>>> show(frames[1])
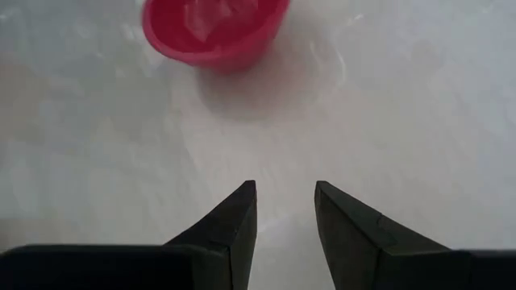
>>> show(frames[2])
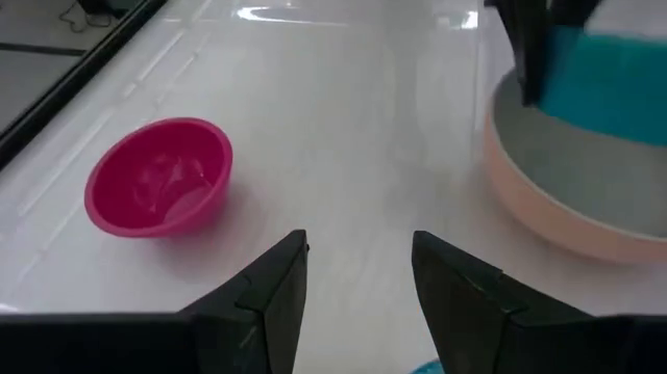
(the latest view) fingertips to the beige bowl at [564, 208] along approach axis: 8.4 cm
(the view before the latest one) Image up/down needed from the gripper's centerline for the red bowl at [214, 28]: Up
